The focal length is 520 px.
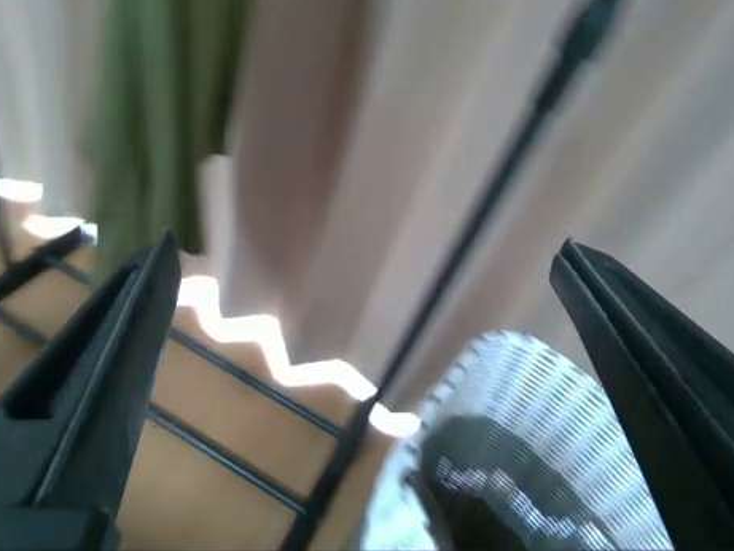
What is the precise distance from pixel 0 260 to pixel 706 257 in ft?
3.970

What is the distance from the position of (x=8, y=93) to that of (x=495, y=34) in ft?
2.696

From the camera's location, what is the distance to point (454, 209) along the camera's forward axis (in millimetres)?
769

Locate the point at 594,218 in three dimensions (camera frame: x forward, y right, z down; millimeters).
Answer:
(708, 298, -74)

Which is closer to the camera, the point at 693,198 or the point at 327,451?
the point at 693,198

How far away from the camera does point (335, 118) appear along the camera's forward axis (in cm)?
74.3

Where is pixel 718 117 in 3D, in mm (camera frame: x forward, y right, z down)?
(597, 384, -173)

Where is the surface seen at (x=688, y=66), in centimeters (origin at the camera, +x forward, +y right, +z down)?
(57.6, 34.0, -22.2)

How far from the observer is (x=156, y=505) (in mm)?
808

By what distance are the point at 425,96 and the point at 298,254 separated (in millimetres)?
367

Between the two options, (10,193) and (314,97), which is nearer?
(314,97)

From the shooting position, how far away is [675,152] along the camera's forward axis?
2.068 feet

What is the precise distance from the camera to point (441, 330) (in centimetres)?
91.3

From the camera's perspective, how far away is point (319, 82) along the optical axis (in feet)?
2.355

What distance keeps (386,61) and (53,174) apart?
0.714 m

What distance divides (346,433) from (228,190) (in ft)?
1.595

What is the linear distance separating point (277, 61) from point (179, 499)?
2.283ft

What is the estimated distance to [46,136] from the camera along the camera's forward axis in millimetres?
921

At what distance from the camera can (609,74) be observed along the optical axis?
23.59 inches

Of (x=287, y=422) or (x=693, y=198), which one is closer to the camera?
(x=693, y=198)

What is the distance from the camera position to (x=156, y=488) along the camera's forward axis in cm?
82.5
